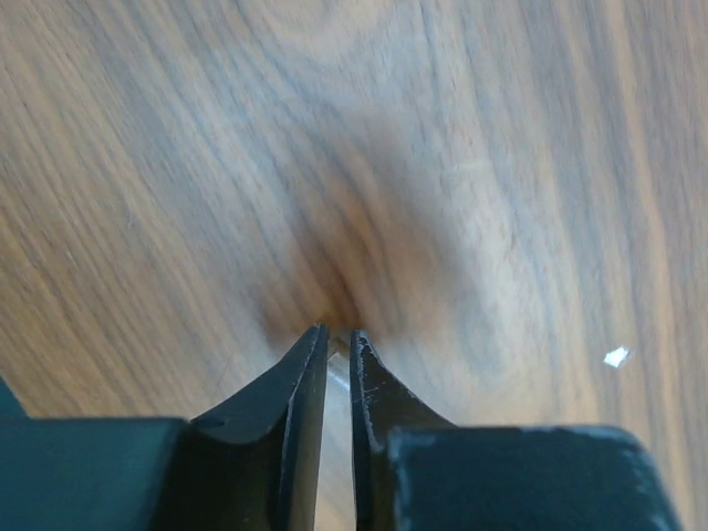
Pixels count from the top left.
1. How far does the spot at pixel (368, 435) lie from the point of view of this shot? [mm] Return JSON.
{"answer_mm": 67}
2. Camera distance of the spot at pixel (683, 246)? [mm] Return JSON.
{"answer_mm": 144}
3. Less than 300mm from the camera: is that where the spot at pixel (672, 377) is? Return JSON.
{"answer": true}
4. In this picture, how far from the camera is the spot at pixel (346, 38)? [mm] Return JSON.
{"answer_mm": 128}
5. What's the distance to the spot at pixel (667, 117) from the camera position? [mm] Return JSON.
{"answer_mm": 133}
